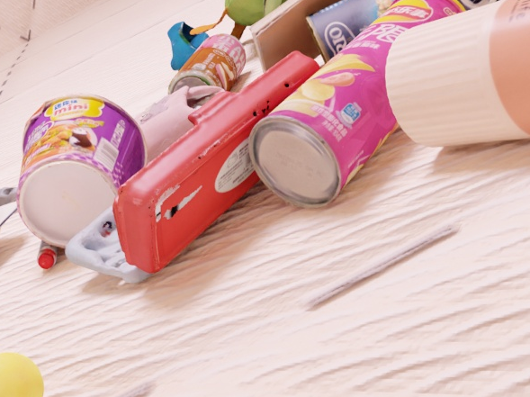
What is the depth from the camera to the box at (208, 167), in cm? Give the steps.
Edge pixels: (310, 58), (102, 274)
Physical size parallel to the image plane ≈ 21.8 cm
Apparent size = √((310 - 102)² + (274 - 58)²) = 300 px
Focal length ≈ 830 px
Distance = focal length · physical size / apparent size = 830 · 21.8 / 300 = 60.3 cm
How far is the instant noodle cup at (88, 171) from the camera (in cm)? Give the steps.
Edge pixels: (62, 97), (62, 248)
Physical size parallel to the image plane ≈ 12.6 cm
Apparent size = 248 - 97 = 151 px
Distance = focal length · physical size / apparent size = 830 · 12.6 / 151 = 69.3 cm
